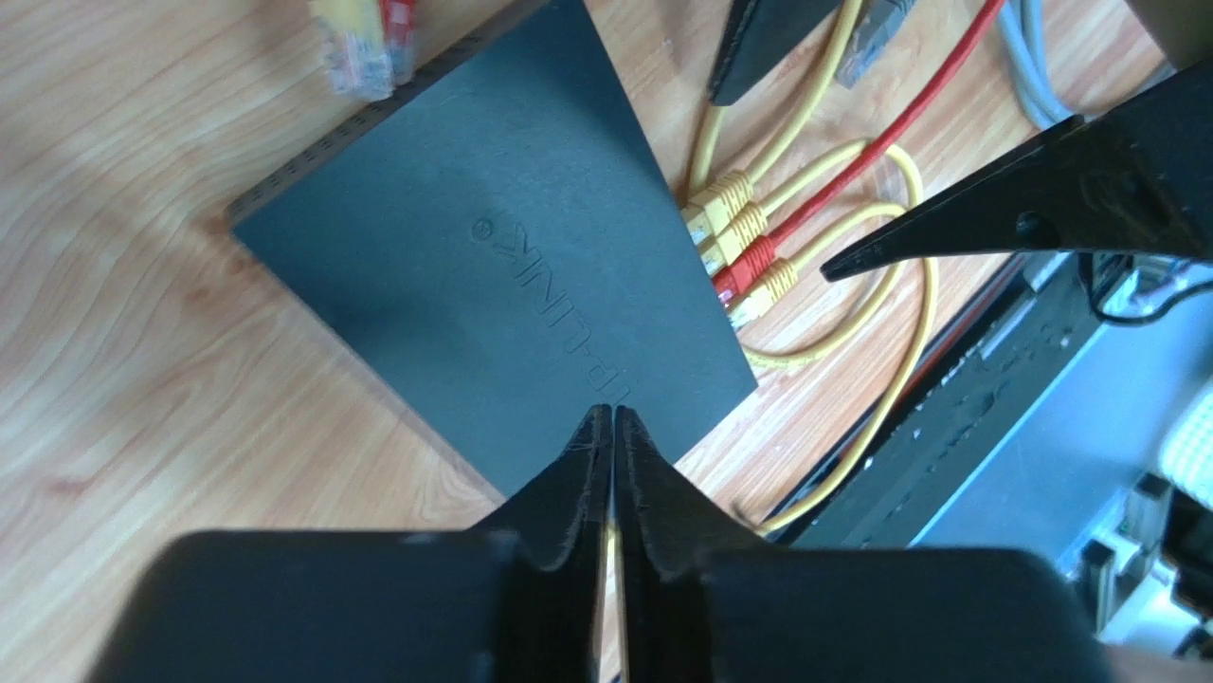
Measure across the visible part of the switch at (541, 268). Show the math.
Real size ≈ 9.9 cm
Endpoints: (383, 381), (666, 181)
Apparent size = sqrt((666 - 383)^2 + (381 - 181)^2) = 347 px
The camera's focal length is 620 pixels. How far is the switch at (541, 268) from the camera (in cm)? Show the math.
Depth = focal length * real size / apparent size = 620 * 9.9 / 347 = 17.7 cm
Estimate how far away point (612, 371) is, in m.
0.203
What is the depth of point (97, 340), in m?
0.148
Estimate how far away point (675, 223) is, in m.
0.194
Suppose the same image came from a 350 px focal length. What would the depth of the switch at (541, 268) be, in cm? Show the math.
Depth = focal length * real size / apparent size = 350 * 9.9 / 347 = 10.0 cm
